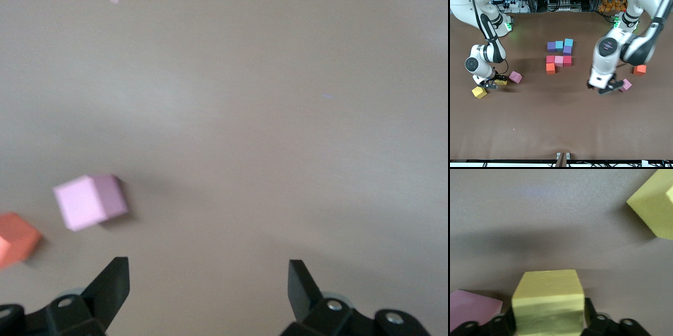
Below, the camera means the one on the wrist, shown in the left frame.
Operator: Distance of point column 361, row 234 from the lens? (Unit: inches) Leave out the unit.
Robot: 15.3
Operator: Please identify which of point column 174, row 311 and the loose pink block at column 91, row 201 is nearest the camera.
Robot: loose pink block at column 91, row 201
Operator: Depth estimate for the orange block at column 15, row 239, please. (Unit: inches) Leave out the unit.
Robot: 16.4
Operator: How far from the camera would you say point column 84, row 78 is? (Unit: inches) Leave out the unit.
Robot: 17.0
